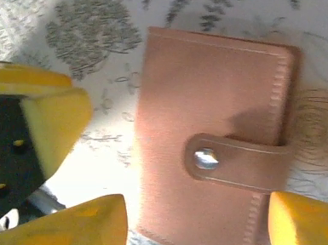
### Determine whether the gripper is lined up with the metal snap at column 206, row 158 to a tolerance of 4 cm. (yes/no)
Yes.

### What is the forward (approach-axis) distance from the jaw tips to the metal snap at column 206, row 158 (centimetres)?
About 4.9 cm.

